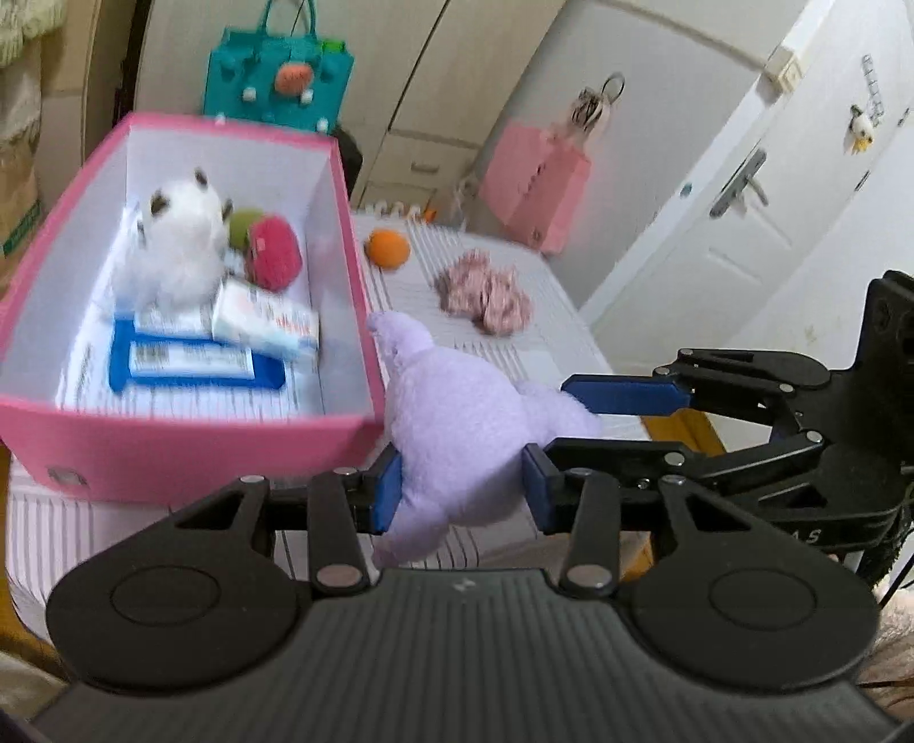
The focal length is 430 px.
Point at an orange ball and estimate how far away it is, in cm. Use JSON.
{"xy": [385, 248], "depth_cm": 41.8}
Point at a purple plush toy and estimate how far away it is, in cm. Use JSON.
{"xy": [458, 422], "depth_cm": 14.2}
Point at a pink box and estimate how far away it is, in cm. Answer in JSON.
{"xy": [150, 458], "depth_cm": 15.1}
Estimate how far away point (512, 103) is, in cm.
118.1
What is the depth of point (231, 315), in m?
0.261
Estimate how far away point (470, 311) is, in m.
0.439
